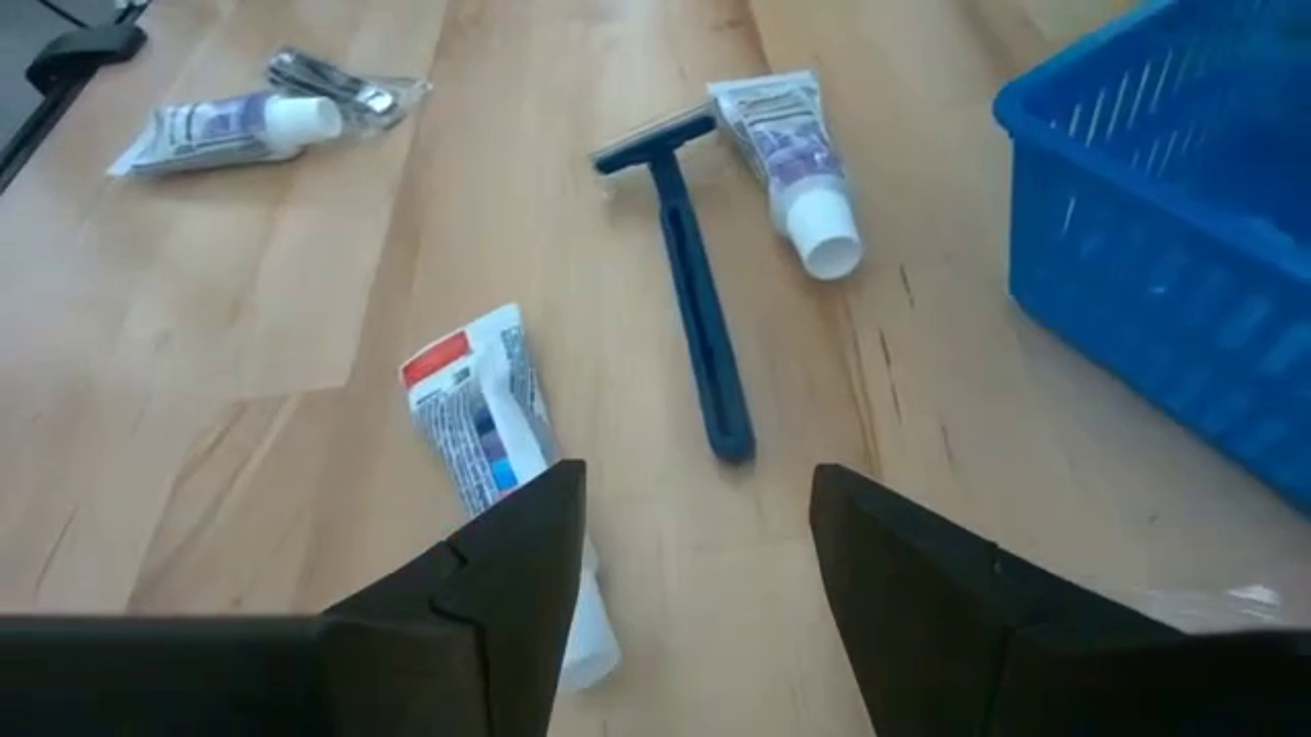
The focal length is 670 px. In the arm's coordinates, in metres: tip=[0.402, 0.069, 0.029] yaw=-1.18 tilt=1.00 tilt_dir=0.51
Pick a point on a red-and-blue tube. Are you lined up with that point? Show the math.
Red-and-blue tube: pixel (488, 428)
Going straight down, the gripper lands at: (735, 571)
Gap right in the picture ≈ -0.052 m
Gap up in the picture ≈ 0.029 m
Picture right, in the arm's axes = (cos(yaw), sin(yaw)) = (cos(-1.18), sin(-1.18)) = (0.381, -0.925)
Picture up, in the arm's axes = (-sin(yaw), cos(yaw)) = (0.925, 0.381)
Move = gap right · picture right + gap up · picture up = -0.052 · (0.381, -0.925) + 0.029 · (0.925, 0.381) = (0.007, 0.059) m
New position = tip + move = (0.402, 0.069) + (0.007, 0.059) = (0.409, 0.128) m
Distance to move = √(0.007² + 0.059²) = 0.059 m
Lined up (within 0.02 m)? 0.059 ≥ 0.02, so no
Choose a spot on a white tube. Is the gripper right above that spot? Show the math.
White tube: pixel (789, 152)
Going straight down, the gripper lands at: (735, 571)
Gap right in the picture ≈ 0.024 m
Gap up in the picture ≈ 0.107 m
Picture right, in the arm's axes = (cos(yaw), sin(yaw)) = (cos(-1.18), sin(-1.18)) = (0.381, -0.925)
Picture up, in the arm's axes = (-sin(yaw), cos(yaw)) = (0.925, 0.381)
Move = gap right · picture right + gap up · picture up = 0.024 · (0.381, -0.925) + 0.107 · (0.925, 0.381) = (0.108, 0.019) m
New position = tip + move = (0.402, 0.069) + (0.108, 0.019) = (0.510, 0.088) m
Distance to move = √(0.108² + 0.019²) = 0.110 m
Lined up (within 0.02 m)? 0.110 ≥ 0.02, so no
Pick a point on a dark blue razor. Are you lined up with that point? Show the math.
Dark blue razor: pixel (691, 277)
Going straight down, the gripper lands at: (735, 571)
Gap right in the picture ≈ -0.006 m
Gap up in the picture ≈ 0.078 m
Picture right, in the arm's axes = (cos(yaw), sin(yaw)) = (cos(-1.18), sin(-1.18)) = (0.381, -0.925)
Picture up, in the arm's axes = (-sin(yaw), cos(yaw)) = (0.925, 0.381)
Move = gap right · picture right + gap up · picture up = -0.006 · (0.381, -0.925) + 0.078 · (0.925, 0.381) = (0.070, 0.035) m
New position = tip + move = (0.402, 0.069) + (0.070, 0.035) = (0.472, 0.104) m
Distance to move = √(0.070² + 0.035²) = 0.078 m
Lined up (within 0.02 m)? 0.078 ≥ 0.02, so no
